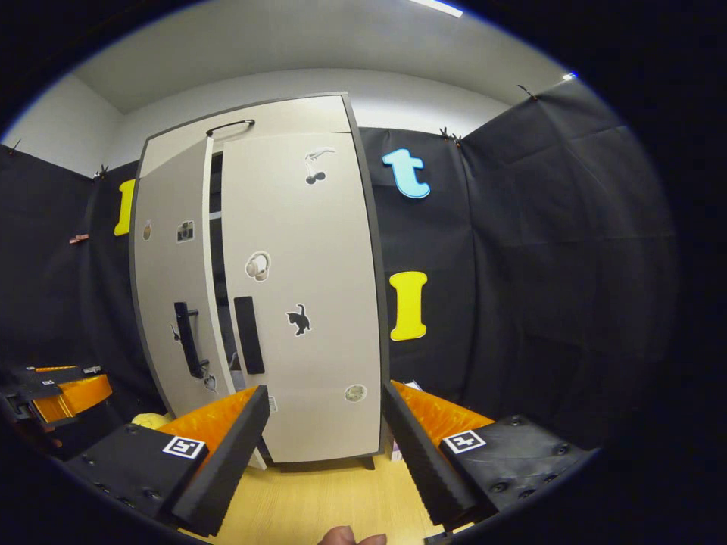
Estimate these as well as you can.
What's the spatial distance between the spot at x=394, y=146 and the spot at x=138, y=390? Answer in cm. About 185.0 cm
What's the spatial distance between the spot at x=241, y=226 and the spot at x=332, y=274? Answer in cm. About 19.1 cm
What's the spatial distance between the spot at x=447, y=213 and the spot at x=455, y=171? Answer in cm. About 31.0 cm
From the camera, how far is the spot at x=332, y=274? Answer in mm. About 416 mm
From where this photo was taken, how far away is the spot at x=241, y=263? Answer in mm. About 382 mm
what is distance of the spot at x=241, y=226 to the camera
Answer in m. About 0.383 m
